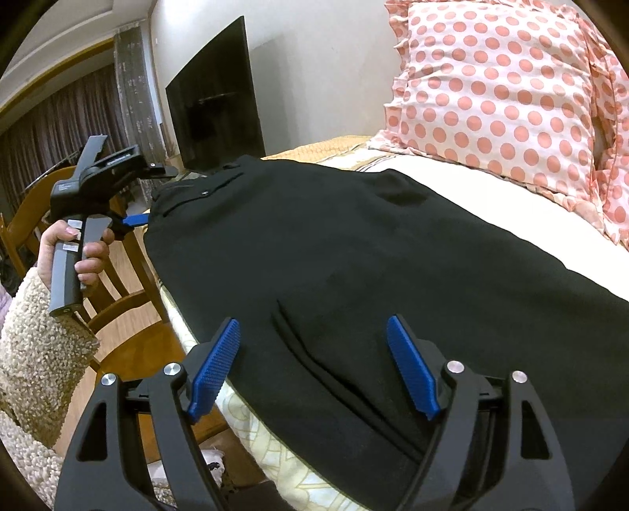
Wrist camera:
Q: Which is the more faraway one, the bed at (x=452, y=177) or the black pants at (x=354, y=252)?
A: the bed
Q: Distance between the wooden chair at (x=118, y=283) and the black pants at (x=354, y=252) please
In millimeters, please.
A: 643 millimeters
Q: Find the depth of the wooden chair at (x=118, y=283). In millimeters, please.
A: 496 millimeters
Q: depth of pixel (x=127, y=300)
In millimeters, please.
A: 493 millimeters
Q: Camera-to-pixel (x=341, y=298) range (millimeters)?
A: 146 millimeters
Q: Compare the depth of pixel (x=497, y=169) and pixel (x=155, y=253). Which is farther?
A: pixel (x=497, y=169)
Q: What's the distance from my viewpoint to pixel (x=341, y=256) (millimeters)?
A: 180 millimeters
Q: Camera distance of pixel (x=271, y=245) (millimeters)?
A: 202 millimeters
